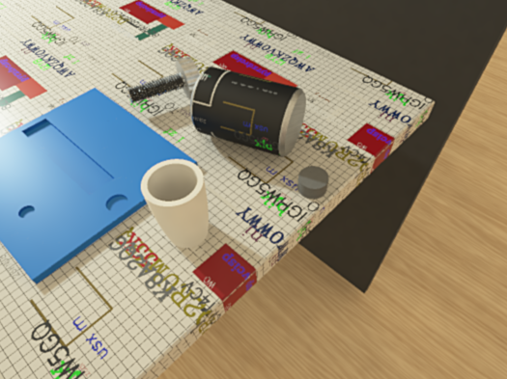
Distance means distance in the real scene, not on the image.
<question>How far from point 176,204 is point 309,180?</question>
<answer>147 millimeters</answer>
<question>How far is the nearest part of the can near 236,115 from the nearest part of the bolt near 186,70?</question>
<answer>27 millimeters</answer>
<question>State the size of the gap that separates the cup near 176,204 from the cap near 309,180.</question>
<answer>98 millimeters</answer>
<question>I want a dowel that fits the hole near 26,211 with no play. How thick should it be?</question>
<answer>15 millimeters</answer>
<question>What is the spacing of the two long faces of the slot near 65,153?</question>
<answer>31 millimeters</answer>
